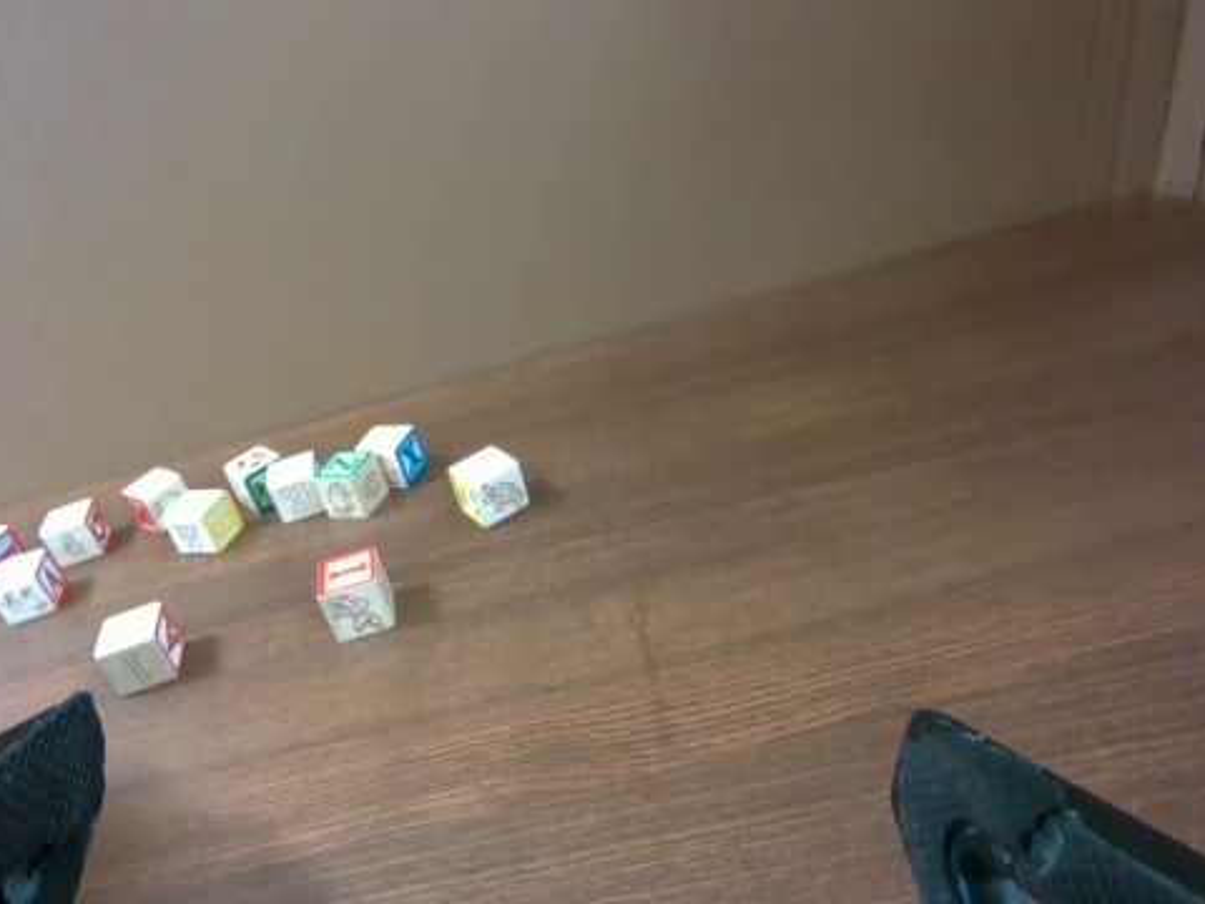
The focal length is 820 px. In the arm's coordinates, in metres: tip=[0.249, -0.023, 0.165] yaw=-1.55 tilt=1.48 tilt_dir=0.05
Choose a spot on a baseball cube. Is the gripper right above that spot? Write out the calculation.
Baseball cube: at (350, 576)
Spot straight below the gripper: below the picture
Gap right in the picture ≈ -0.114 m
Gap up in the picture ≈ 0.243 m
Picture right, in the arm's axes = (cos(yaw), sin(yaw)) = (cos(-1.55), sin(-1.55)) = (0.021, -1.000)
Picture up, in the arm's axes = (-sin(yaw), cos(yaw)) = (1.000, 0.021)
Move = gap right × picture right + gap up × picture up = -0.114 × (0.021, -1.000) + 0.243 × (1.000, 0.021) = (0.241, 0.119) m
Goal = tip + move = (0.249, -0.023) + (0.241, 0.119) = (0.490, 0.096) m
Length of the move = √(0.241² + 0.119²) = 0.269 m
Lined up (within 0.02 m)? 0.269 ≥ 0.02, so no
